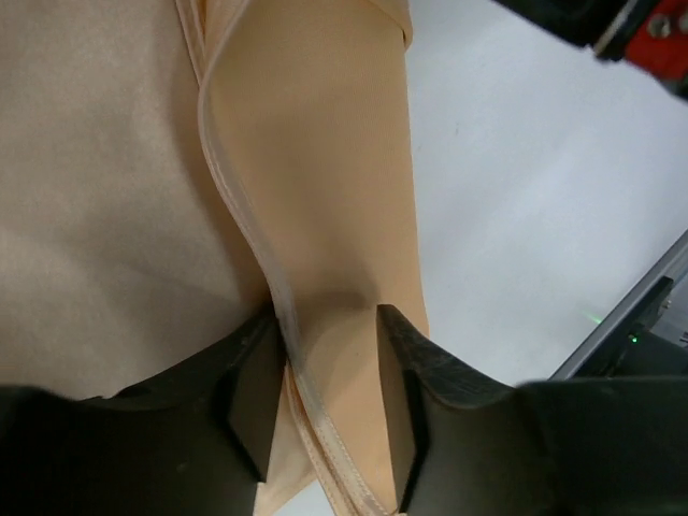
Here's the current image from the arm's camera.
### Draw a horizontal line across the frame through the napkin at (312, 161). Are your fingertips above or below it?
The fingertips appear below the napkin at (312, 161) in the frame.

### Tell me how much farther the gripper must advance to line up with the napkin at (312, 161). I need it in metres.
Close to 0.024 metres.

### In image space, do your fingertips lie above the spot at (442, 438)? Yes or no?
Yes.

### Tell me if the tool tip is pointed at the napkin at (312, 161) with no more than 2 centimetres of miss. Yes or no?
No.

